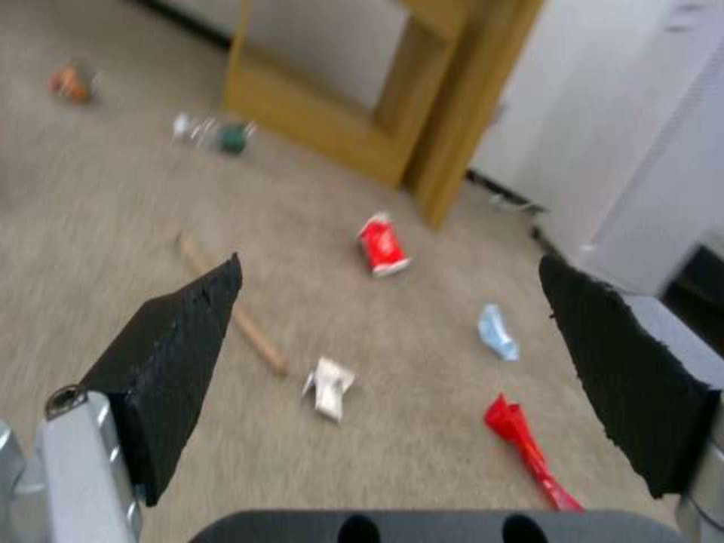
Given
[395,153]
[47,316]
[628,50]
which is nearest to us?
[47,316]

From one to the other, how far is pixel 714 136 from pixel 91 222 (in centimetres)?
188.3

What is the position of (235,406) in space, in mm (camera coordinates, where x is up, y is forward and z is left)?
(-123, 441, 155)

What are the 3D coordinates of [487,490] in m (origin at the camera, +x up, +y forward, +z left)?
(-0.248, 0.546, -0.190)

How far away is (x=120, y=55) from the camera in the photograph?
893mm

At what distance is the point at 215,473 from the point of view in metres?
0.382

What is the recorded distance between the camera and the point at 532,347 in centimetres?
93.5

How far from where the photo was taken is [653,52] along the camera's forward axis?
52.71 inches

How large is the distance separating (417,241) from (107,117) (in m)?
0.744

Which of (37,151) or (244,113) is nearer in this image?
(37,151)

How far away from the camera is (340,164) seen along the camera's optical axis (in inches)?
44.15

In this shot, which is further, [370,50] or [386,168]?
[370,50]

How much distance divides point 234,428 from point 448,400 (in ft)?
1.222

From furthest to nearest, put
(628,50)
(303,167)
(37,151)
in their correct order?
(628,50), (303,167), (37,151)

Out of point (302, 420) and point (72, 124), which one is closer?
point (302, 420)

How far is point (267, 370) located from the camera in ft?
1.639

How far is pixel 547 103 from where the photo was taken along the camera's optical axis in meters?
1.742

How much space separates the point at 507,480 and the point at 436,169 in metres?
0.760

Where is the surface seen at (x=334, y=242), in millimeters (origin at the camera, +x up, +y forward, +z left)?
(50, 803, 62)

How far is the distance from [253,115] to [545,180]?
1604 mm

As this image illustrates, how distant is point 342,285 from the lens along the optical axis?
71.2 centimetres

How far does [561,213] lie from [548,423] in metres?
1.073

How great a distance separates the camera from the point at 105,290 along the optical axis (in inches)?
18.03
